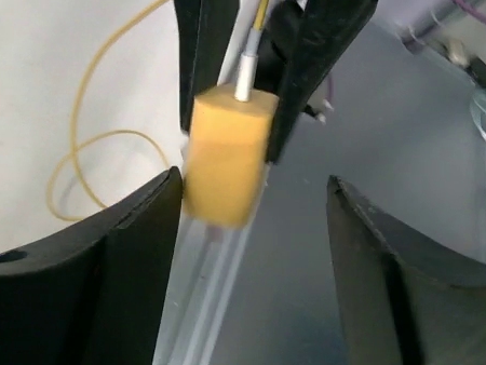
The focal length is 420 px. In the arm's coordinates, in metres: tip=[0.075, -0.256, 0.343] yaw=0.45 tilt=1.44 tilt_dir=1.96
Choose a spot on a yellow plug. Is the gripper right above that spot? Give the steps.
Yellow plug: at (228, 152)
Spot straight below the gripper: (254, 182)
Error right in the image ≈ -0.013 m
Error up in the image ≈ 0.006 m
Image right, in the arm's axes = (cos(yaw), sin(yaw)) = (cos(0.45), sin(0.45)) = (0.900, 0.435)
Image up, in the arm's axes = (-sin(yaw), cos(yaw)) = (-0.435, 0.900)
Move = error right · image right + error up · image up = -0.013 · (0.900, 0.435) + 0.006 · (-0.435, 0.900) = (-0.014, 0.000) m
Target = tip + move = (0.075, -0.256) + (-0.014, 0.000) = (0.061, -0.256) m
Length of the move = √((-0.014)² + 0.000²) = 0.014 m
Lined up (within 0.02 m)? 0.014 < 0.02, so yes
